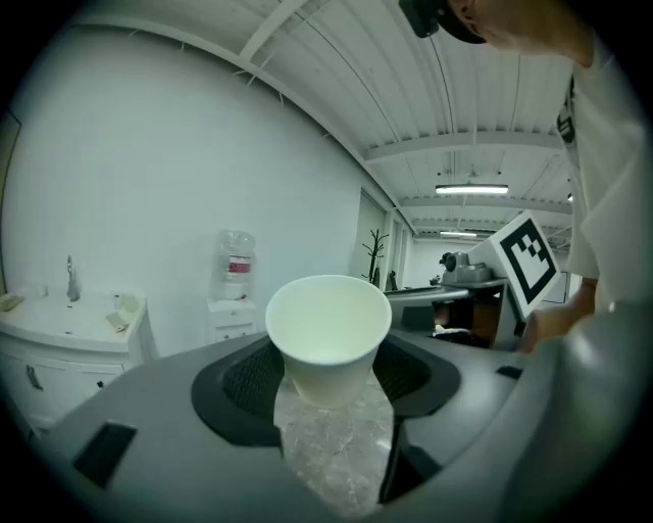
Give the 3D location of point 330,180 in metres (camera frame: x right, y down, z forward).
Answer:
(0.029, -0.966, 1.748)

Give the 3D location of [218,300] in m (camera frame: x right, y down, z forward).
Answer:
(-0.689, 0.260, 0.842)

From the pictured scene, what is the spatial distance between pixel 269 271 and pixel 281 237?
31.6 centimetres

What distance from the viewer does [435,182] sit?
7.680ft

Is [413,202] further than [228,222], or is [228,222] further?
[413,202]

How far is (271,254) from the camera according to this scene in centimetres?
129.5

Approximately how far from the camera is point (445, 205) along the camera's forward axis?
9.067 feet

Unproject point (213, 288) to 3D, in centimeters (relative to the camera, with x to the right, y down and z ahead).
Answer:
(-70.1, 17.8, 81.6)

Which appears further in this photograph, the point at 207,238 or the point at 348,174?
the point at 348,174

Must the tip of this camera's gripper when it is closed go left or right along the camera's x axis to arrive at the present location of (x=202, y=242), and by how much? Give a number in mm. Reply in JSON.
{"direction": "left", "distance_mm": 848}

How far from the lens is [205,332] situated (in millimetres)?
896

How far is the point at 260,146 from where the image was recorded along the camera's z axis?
3.488 feet

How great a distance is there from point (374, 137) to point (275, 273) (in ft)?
6.815

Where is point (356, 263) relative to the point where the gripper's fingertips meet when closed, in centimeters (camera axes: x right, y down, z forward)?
(46.0, -0.1, 235.1)

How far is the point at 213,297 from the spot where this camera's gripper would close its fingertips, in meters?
1.045

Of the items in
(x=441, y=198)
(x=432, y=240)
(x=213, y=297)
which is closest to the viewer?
(x=213, y=297)

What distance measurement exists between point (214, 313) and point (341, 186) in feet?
6.343

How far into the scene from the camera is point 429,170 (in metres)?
2.064

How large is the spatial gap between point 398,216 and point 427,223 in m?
1.170

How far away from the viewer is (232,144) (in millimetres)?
890

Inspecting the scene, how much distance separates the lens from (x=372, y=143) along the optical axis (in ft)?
5.904

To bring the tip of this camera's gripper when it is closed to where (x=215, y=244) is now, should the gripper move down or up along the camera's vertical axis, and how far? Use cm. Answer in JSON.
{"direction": "up", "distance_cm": 14.5}

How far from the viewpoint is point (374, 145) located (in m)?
1.837

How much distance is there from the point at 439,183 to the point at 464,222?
2.184 metres

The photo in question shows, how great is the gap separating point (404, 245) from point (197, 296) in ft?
15.612

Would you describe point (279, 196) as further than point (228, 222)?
Yes

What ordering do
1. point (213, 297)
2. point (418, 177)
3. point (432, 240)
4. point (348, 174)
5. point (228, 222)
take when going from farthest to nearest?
point (432, 240), point (418, 177), point (348, 174), point (228, 222), point (213, 297)
